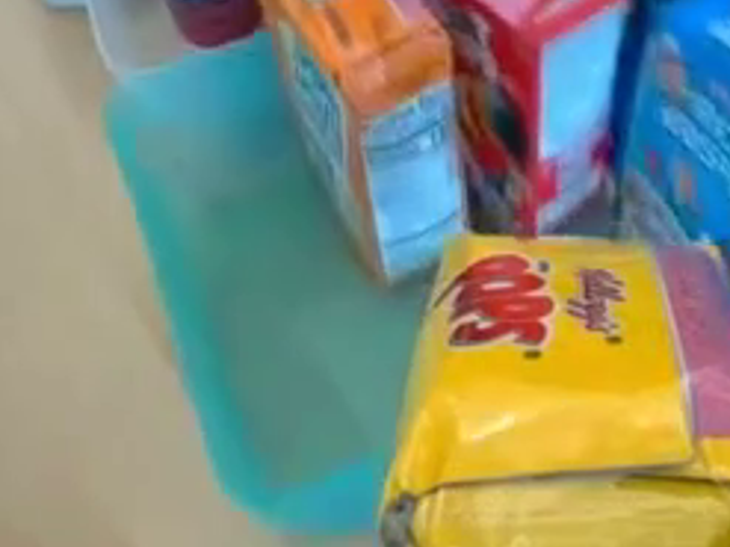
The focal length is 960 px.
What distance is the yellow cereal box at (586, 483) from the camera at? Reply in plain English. I'd say 7.9 centimetres.
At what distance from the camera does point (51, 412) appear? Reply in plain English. Approximately 39.4 centimetres.
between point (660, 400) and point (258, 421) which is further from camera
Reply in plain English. Point (258, 421) is deeper.
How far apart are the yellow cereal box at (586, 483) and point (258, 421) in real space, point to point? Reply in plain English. Close to 30.7 centimetres.
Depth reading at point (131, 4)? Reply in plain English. Around 44.6 centimetres.
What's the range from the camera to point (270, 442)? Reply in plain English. 37.2 centimetres.
